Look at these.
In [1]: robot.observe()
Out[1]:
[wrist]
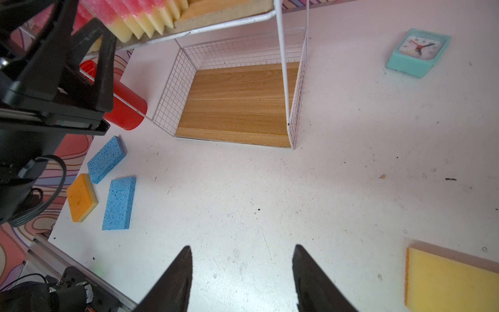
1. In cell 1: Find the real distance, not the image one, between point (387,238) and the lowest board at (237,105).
34.7 centimeters
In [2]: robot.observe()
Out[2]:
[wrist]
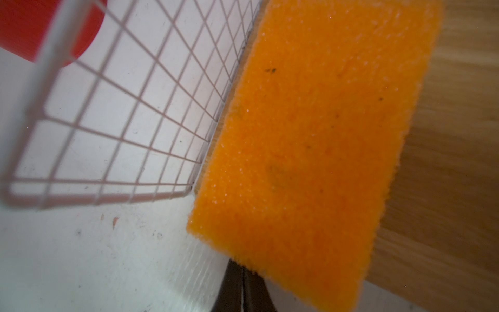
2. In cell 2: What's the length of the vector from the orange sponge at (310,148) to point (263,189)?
2.4 centimeters
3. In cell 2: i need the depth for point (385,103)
6.4 centimeters
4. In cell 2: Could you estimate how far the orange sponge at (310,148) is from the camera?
6.8 centimeters
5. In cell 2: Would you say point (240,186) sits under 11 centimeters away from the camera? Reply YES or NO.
YES
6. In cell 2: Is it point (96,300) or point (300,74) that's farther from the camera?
point (96,300)
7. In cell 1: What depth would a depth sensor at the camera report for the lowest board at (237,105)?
40.6 centimeters
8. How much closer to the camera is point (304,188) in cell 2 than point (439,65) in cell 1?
23.3 centimeters
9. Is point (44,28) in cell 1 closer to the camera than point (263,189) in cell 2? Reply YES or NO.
NO
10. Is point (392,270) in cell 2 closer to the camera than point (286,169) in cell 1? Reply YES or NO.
YES
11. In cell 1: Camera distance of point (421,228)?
24.4 centimeters
